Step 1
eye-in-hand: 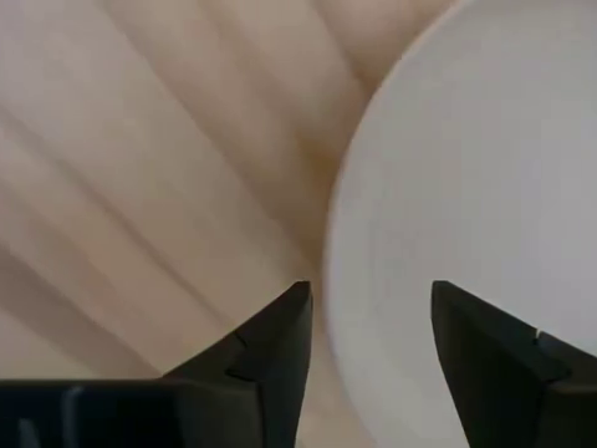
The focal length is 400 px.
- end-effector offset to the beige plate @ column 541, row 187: 8.0 centimetres right, 0.8 centimetres up, 8.1 centimetres forward
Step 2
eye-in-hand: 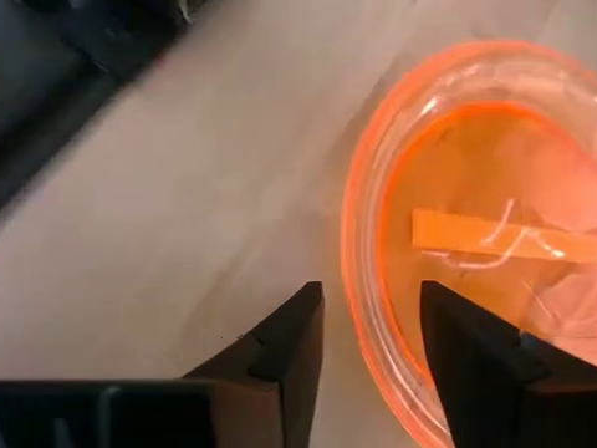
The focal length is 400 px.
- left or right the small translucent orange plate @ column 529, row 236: right
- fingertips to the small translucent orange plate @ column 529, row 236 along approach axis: 4.8 centimetres
